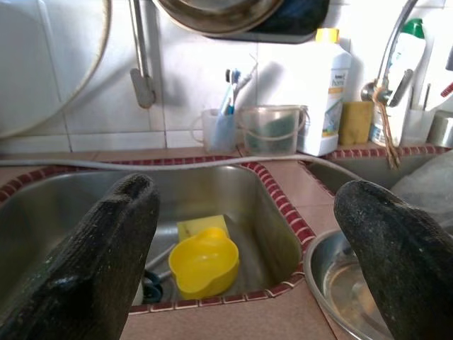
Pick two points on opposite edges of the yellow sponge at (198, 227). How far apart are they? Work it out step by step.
Actual size: about 9.3 cm
Edge pixels: (177, 230), (226, 225)
Size in the image = sqrt((226 - 177)^2 + (230 - 225)^2) = 49 px
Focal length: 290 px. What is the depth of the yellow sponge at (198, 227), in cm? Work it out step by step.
Depth = focal length * actual size / size in the image = 290 * 9.3 / 49 = 55.0 cm
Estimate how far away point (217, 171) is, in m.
0.530
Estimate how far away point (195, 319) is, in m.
0.218
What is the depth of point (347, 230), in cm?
9.3
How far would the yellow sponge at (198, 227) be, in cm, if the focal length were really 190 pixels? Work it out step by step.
Depth = focal length * actual size / size in the image = 190 * 9.3 / 49 = 36.1 cm
